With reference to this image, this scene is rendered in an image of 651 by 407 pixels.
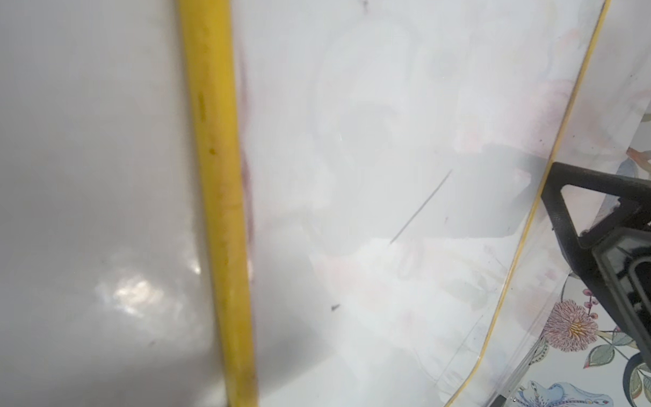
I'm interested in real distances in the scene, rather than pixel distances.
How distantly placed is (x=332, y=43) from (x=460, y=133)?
0.062 meters

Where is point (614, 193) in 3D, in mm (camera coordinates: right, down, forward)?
(157, -4, 210)

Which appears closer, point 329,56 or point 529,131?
point 329,56

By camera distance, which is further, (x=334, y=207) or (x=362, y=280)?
(x=362, y=280)

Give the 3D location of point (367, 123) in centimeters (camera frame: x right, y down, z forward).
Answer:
(0.9, -1.6, 8.0)

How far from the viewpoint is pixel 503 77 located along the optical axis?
0.401ft

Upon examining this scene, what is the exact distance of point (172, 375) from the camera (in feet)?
0.218

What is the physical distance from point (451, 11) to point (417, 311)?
0.331ft

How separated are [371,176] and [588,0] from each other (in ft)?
0.440

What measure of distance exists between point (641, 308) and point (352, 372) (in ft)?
0.426

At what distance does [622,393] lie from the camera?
0.611m

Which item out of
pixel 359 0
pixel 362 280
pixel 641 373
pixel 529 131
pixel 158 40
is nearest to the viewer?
pixel 158 40

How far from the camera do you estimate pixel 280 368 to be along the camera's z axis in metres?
0.091

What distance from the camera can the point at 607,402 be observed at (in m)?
0.627

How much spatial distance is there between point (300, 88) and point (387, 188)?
1.59 inches

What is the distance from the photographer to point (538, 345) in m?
0.679

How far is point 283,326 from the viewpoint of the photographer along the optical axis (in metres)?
0.085

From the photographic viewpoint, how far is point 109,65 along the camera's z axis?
0.043m

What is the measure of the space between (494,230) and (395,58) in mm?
138

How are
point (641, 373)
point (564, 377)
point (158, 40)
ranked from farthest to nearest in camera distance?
point (564, 377)
point (641, 373)
point (158, 40)

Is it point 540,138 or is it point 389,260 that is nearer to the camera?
point 389,260

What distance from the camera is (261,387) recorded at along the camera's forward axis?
0.087m

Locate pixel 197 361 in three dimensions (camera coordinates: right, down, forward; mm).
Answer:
(-27, 31, 70)
